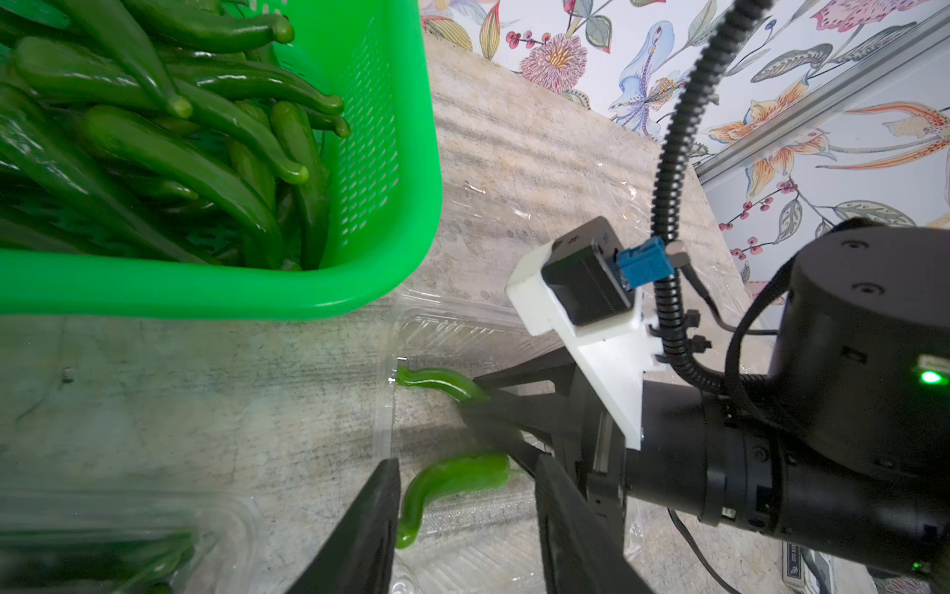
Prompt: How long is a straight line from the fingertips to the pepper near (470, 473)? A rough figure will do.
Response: About 11 centimeters from the pepper near (470, 473).

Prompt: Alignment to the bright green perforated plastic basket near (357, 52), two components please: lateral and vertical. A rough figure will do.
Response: 8 centimeters left and 12 centimeters up in the gripper frame.

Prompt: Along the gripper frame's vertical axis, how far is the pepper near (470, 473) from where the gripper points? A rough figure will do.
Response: The gripper's vertical error to the pepper near (470, 473), expressed in its own frame, is 9 centimeters down.

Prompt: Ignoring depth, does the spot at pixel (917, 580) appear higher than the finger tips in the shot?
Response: No.

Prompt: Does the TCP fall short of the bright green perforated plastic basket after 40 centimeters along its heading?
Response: No

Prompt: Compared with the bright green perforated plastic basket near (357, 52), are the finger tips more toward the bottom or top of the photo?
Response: The finger tips are nearer the bottom of the photo than the bright green perforated plastic basket near (357, 52).

